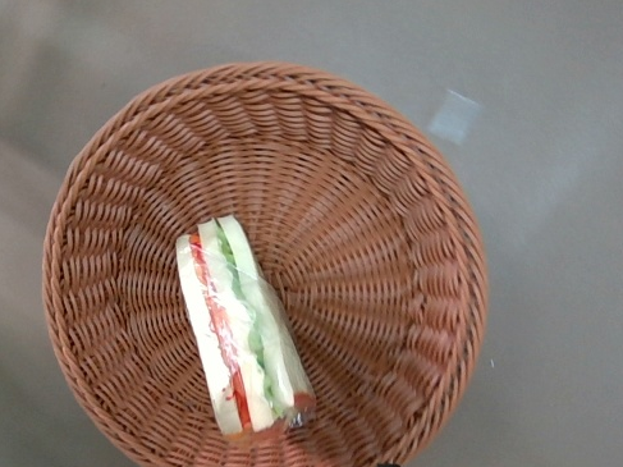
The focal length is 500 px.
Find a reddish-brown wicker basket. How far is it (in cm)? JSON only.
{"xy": [353, 213], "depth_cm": 34.5}
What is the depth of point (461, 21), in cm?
32.6
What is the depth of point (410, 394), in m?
0.335
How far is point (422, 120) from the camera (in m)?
0.340
